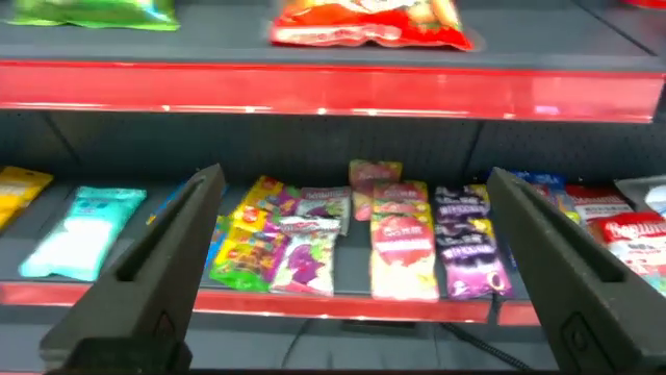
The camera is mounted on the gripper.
Query: Tell me if point (588, 296) is farther away than point (421, 200).
Result: No.
Query: Who's farther from the camera here, point (274, 324) or point (387, 105)?
Result: Point (274, 324).
Query: In terms of distance from the camera, does point (72, 155) exceed point (278, 279)?
Result: Yes.
Query: How far into the scene is point (51, 152), counting from the camera?
Result: 0.729 m.
